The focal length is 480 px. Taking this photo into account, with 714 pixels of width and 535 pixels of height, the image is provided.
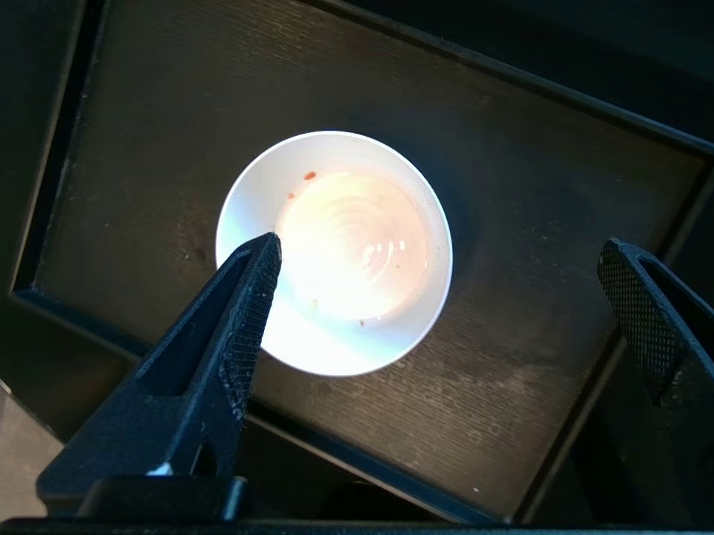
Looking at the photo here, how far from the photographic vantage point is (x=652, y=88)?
23.4cm

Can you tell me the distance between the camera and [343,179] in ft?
0.909

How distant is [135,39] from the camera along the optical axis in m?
0.313

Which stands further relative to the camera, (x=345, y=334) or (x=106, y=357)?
(x=106, y=357)

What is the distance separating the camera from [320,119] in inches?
11.14

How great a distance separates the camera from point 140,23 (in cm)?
31.0

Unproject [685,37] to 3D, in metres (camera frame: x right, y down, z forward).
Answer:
(0.169, -0.119, 0.228)

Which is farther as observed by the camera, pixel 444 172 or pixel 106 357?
pixel 106 357

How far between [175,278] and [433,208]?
0.182 m

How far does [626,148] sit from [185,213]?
263 millimetres

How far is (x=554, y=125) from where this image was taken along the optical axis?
0.805ft

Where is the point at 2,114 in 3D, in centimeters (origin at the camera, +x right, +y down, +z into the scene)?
(-24.0, -10.4, 35.1)

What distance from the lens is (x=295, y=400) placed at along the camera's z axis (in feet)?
1.024

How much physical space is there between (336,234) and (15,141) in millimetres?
239

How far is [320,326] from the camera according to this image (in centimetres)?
28.8

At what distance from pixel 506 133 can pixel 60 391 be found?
349mm

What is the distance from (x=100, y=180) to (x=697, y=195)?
0.359 metres

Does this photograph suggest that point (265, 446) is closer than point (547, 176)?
No

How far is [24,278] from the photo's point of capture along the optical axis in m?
0.355

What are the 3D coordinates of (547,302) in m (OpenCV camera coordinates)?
(0.106, 0.020, 0.257)

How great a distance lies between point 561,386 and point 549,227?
91mm
